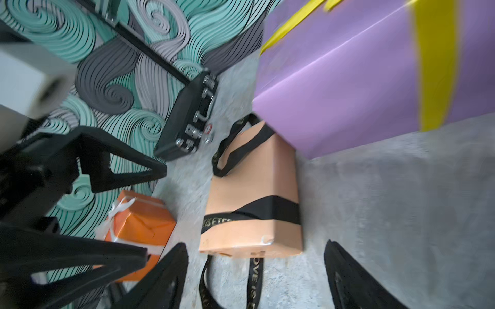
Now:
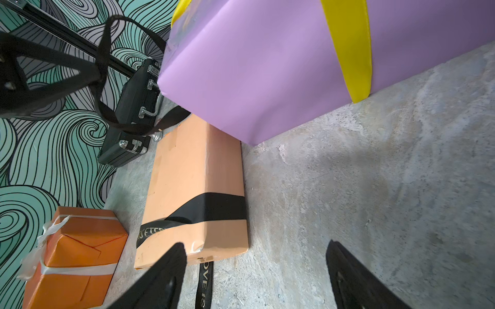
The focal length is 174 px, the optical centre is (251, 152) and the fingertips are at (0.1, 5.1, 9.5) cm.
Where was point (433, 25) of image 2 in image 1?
out of view
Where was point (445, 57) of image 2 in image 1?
out of view
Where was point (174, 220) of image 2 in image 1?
[242, 214]
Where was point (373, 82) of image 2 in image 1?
[448, 116]
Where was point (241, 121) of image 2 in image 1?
[312, 138]
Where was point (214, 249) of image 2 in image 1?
[280, 245]
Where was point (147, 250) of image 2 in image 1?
[213, 236]
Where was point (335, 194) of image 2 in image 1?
[398, 215]
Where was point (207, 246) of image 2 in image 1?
[276, 241]
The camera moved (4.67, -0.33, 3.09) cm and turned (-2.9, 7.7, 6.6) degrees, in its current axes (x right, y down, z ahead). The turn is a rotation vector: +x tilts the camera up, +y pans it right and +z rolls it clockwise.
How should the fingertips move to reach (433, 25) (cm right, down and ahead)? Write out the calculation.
Match in image 1: out of view, so can't triangulate
Estimated depth ≈ 11.2 cm
Right of the camera ≈ 11.8 cm
Down from the camera ≈ -7.7 cm
From the fingertips = (right, down, depth) − fingertips = (11.8, -7.7, 11.2) − (0.1, 5.1, 9.5) = (11.7, -12.8, 1.7) cm
Between the fingers? no
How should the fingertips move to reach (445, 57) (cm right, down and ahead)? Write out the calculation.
Match in image 1: out of view, so can't triangulate
Estimated depth ≈ 13.6 cm
Right of the camera ≈ 15.2 cm
Down from the camera ≈ -7.0 cm
From the fingertips = (right, down, depth) − fingertips = (15.2, -7.0, 13.6) − (0.1, 5.1, 9.5) = (15.1, -12.1, 4.1) cm
Between the fingers? no
